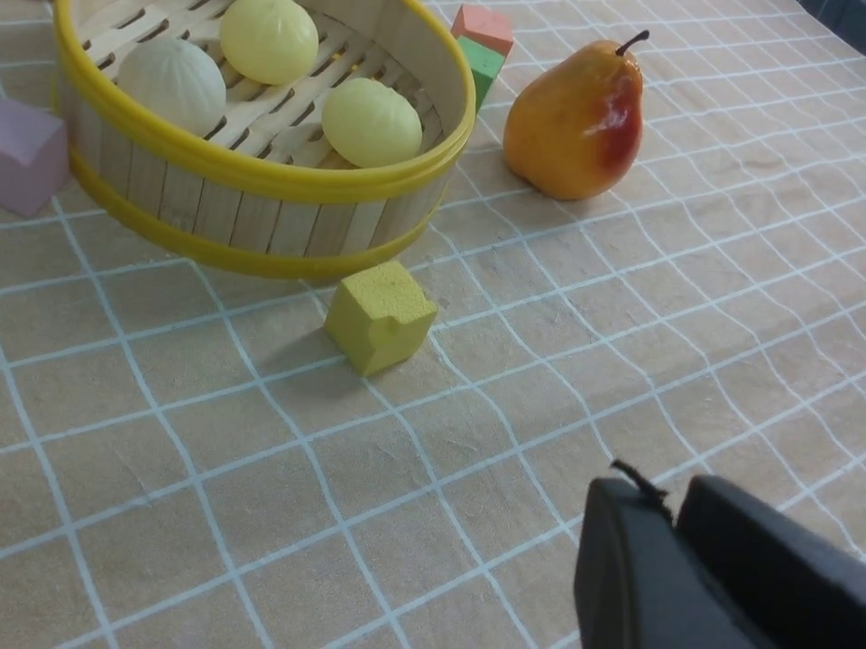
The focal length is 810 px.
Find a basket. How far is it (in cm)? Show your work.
Location: (245, 196)
Edge pixels: (69, 140), (466, 140)
Size in the image = 466 − 69 = 397 px
Real size ≈ 19.5 cm
Distance from the camera = focal length × real size ÷ size in the image = 810 × 19.5 ÷ 397 = 39.8 cm
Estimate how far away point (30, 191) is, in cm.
37.0
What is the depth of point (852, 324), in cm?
51.6
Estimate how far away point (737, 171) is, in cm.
59.8
